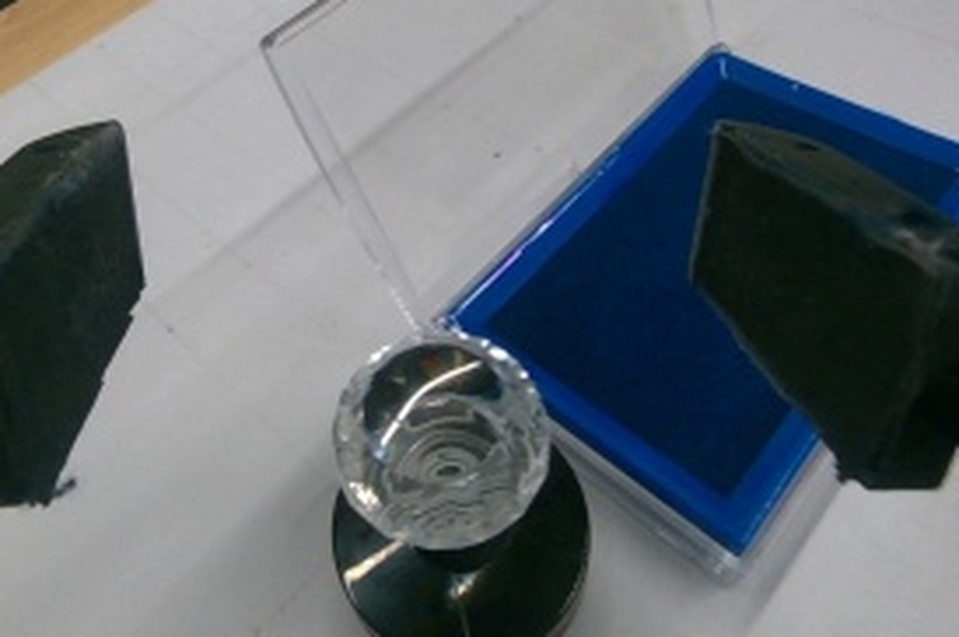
open gripper how much for the faceted crystal knob near 442,428? No need to be exact. approx. 3 centimetres
